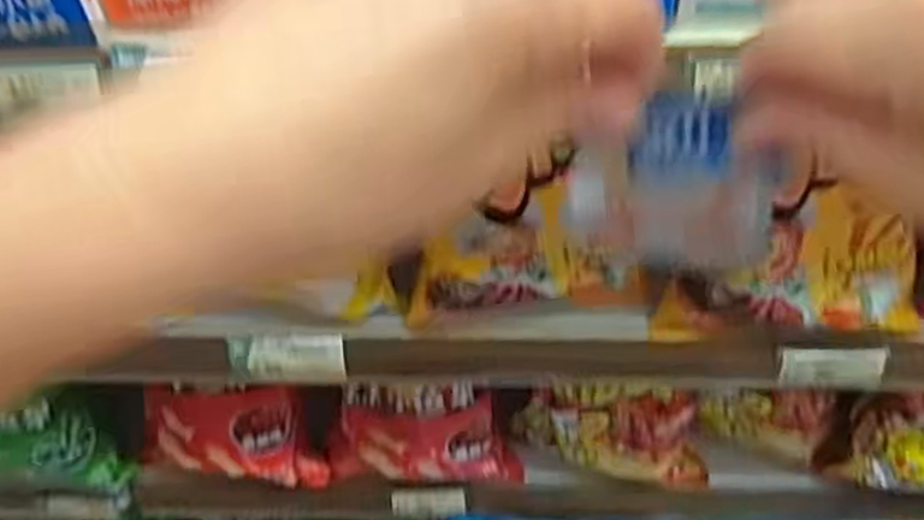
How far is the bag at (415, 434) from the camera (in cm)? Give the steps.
Endpoints: (331, 455), (515, 455)
True span ≈ 13.8 cm
Span in pixels = 515 - 331 = 184 px
Focal length ≈ 930 px
Distance from the camera = focal length × true span / span in pixels = 930 × 13.8 / 184 = 69.8 cm
